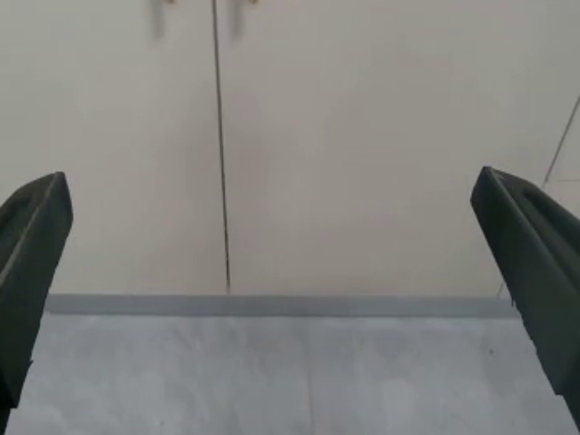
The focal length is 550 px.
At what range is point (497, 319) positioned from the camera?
3.096 ft

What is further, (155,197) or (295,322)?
(295,322)

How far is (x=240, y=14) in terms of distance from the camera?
1.789 feet

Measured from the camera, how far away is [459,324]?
36.61 inches

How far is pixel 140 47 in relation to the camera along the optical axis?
559mm

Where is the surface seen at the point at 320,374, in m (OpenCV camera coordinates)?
(0.044, 0.242, 0.847)

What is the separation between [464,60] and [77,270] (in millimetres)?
581

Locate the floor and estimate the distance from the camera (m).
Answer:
(287, 390), 0.822 m

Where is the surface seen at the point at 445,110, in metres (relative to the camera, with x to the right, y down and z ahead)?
(0.174, -0.121, 0.635)

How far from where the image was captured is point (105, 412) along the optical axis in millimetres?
781

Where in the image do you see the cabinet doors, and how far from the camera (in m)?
[370,74], 0.599 m

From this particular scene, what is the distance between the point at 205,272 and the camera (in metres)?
0.786

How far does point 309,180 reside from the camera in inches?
27.08

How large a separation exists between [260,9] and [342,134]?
17.7cm

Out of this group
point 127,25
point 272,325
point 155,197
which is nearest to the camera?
point 127,25

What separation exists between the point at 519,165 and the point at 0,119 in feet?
2.060

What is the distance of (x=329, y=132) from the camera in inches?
25.36

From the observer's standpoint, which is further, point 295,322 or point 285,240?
point 295,322

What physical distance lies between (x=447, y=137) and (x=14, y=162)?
20.79 inches
